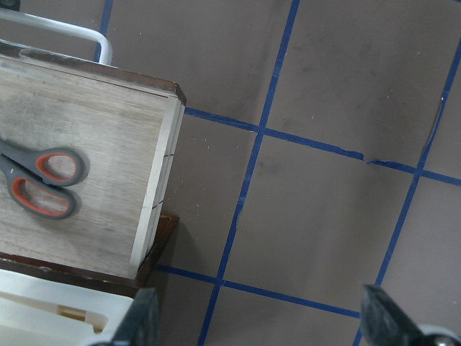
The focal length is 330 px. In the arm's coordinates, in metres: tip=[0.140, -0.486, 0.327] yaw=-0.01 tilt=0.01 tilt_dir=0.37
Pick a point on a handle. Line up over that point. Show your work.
Handle: at (58, 205)
Spot straight below the gripper: (238, 191)
Error right in the picture ≈ -0.198 m
Error up in the picture ≈ 0.009 m, ignoring height (the point only appears below the landing spot because of the viewpoint)
Picture right, in the arm's axes = (cos(yaw), sin(yaw)) = (cos(-0.01), sin(-0.01)) = (1.000, -0.010)
Picture up, in the arm's axes = (-sin(yaw), cos(yaw)) = (0.010, 1.000)
Move = error right × picture right + error up × picture up = -0.198 × (1.000, -0.010) + 0.009 × (0.010, 1.000) = (-0.198, 0.011) m
Goal = tip + move = (0.140, -0.486) + (-0.198, 0.011) = (-0.058, -0.475) m
Distance to move = √((-0.198)² + 0.011²) = 0.198 m
Lined up to begin with (within 0.02 m)? 0.198 ≥ 0.02, so no
